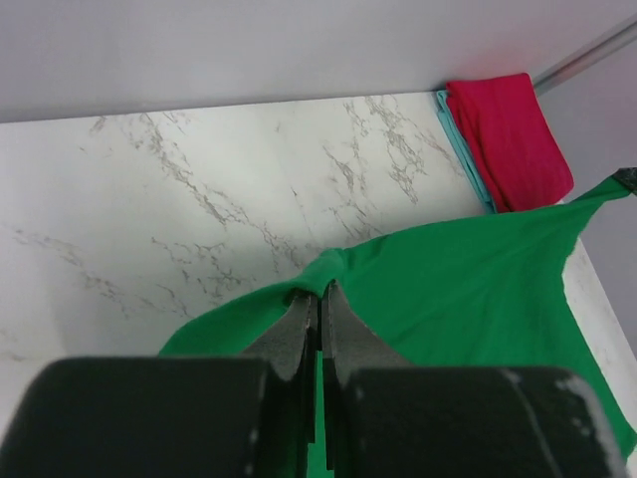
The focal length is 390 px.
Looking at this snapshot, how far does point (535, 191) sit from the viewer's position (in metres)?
0.535

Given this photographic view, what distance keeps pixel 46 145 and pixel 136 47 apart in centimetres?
9.0

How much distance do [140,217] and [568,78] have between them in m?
0.719

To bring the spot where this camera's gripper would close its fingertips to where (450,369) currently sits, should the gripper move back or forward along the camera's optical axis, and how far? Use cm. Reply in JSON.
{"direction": "back", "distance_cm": 11.6}

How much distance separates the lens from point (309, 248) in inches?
13.61

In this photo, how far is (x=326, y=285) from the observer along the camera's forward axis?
13.8cm

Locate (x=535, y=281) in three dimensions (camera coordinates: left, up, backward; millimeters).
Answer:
(-246, -47, -450)

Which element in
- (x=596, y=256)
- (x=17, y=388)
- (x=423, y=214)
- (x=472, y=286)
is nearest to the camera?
(x=17, y=388)

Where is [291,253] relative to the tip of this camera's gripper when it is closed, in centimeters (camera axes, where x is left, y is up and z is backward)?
(2.7, 0.8, -18.5)

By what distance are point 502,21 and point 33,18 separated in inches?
16.34

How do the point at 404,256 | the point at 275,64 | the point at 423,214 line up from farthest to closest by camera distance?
the point at 423,214
the point at 404,256
the point at 275,64

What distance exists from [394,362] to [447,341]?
0.336 meters

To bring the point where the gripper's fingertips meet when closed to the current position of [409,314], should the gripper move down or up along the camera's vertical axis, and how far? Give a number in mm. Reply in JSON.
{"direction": "down", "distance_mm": 49}

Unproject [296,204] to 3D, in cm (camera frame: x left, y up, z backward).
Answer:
(2.5, 3.2, -35.1)

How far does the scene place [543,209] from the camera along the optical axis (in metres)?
0.422

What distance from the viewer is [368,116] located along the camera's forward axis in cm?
44.2

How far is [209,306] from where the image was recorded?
0.284 m

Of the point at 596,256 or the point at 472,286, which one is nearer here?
the point at 472,286

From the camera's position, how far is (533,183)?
0.537m

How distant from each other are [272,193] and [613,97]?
620 millimetres

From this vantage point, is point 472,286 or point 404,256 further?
point 472,286

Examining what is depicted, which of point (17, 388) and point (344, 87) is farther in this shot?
point (344, 87)

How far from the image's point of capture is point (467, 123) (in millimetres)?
500

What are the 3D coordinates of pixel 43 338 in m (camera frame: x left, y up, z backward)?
(0.164, -0.057, -0.225)

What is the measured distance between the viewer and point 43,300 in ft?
0.756

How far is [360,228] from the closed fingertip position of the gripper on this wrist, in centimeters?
24.2

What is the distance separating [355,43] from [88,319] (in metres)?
0.296
